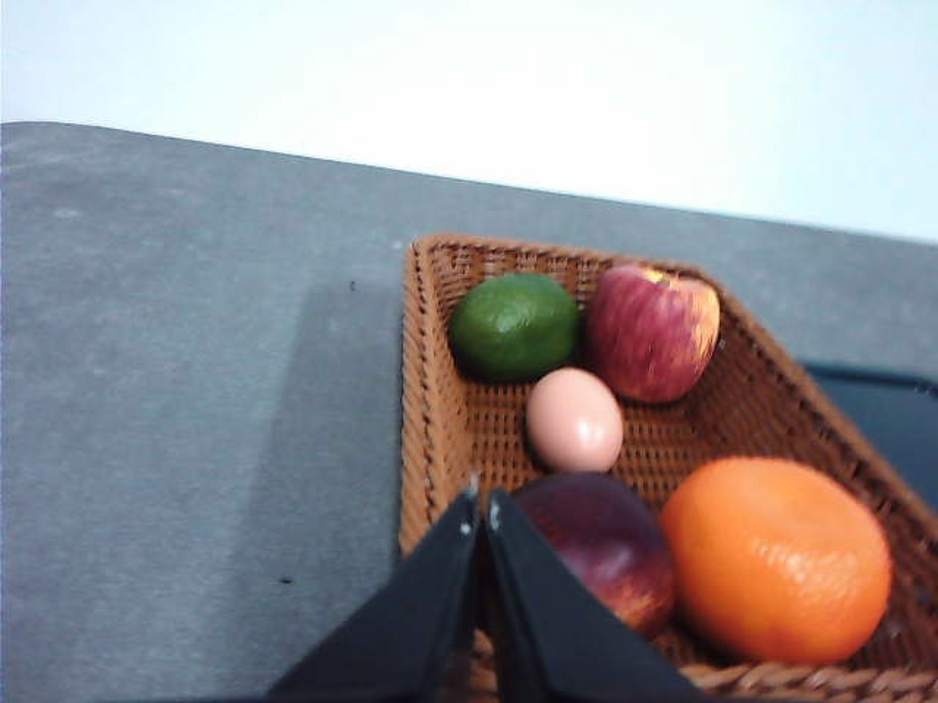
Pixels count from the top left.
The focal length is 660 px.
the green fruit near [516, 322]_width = 7.0 cm
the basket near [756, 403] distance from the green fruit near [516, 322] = 12.8 cm
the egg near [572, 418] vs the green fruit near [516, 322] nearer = the egg
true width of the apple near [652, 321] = 6.7 cm
